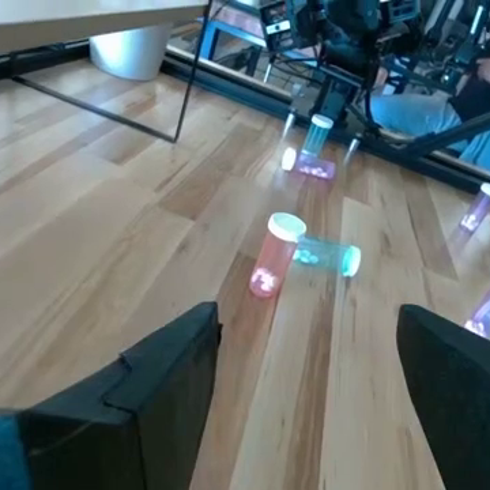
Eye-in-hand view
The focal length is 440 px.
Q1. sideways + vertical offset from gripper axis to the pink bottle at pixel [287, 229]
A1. Left 0.3 centimeters, then down 3.5 centimeters.

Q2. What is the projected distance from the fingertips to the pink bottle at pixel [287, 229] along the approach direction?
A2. 19.2 centimeters.

